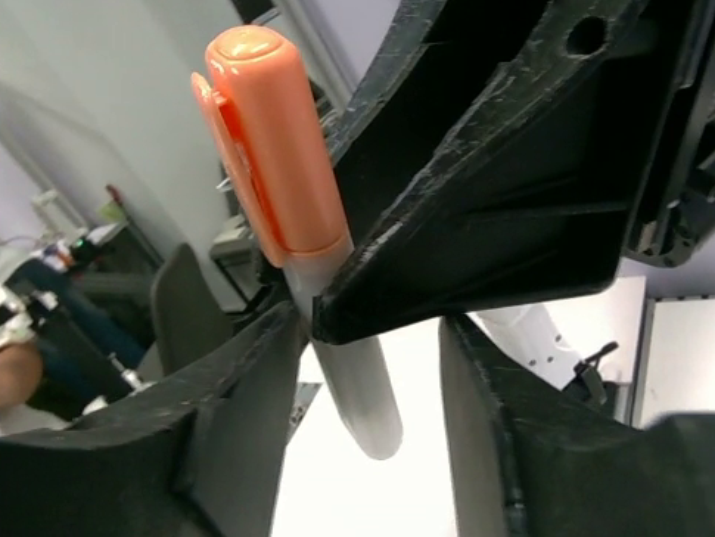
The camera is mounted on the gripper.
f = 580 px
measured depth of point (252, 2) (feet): 3
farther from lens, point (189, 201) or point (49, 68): point (189, 201)
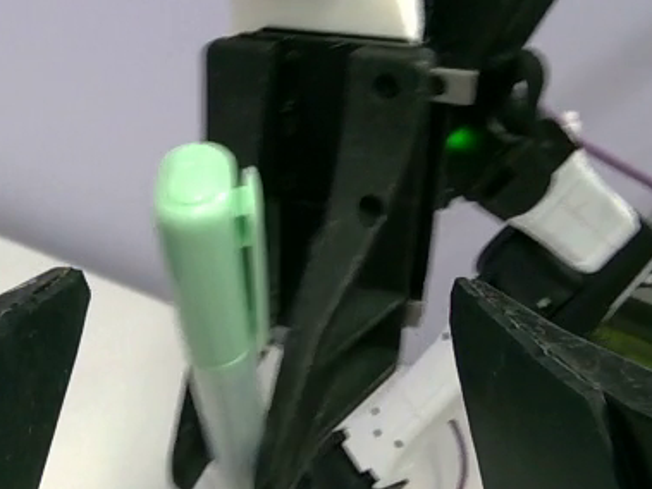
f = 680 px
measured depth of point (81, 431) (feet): 2
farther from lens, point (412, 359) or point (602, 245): point (412, 359)
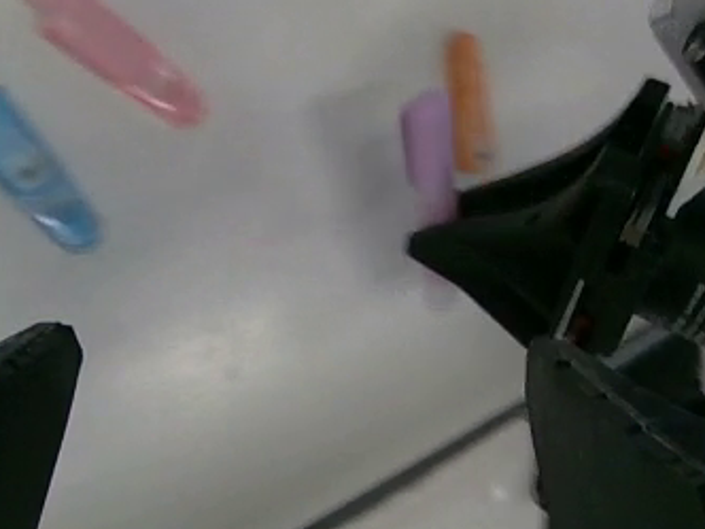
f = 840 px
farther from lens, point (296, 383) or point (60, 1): point (296, 383)
